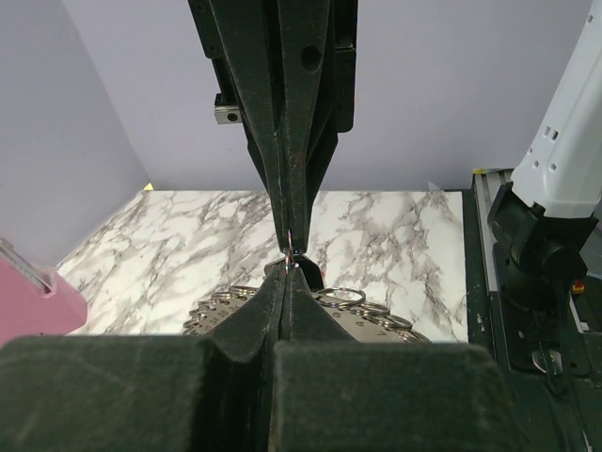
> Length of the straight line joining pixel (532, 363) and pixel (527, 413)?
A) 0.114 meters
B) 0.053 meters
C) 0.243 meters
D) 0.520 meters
B) 0.053 meters
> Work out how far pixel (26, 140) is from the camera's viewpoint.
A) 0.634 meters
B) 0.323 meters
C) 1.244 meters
A) 0.634 meters
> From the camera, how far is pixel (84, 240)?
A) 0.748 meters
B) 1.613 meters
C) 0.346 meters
A) 0.748 meters
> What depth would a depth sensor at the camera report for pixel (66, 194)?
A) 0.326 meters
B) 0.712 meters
B) 0.712 meters
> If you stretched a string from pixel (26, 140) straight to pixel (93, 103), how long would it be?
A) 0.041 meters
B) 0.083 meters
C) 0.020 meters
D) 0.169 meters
D) 0.169 meters
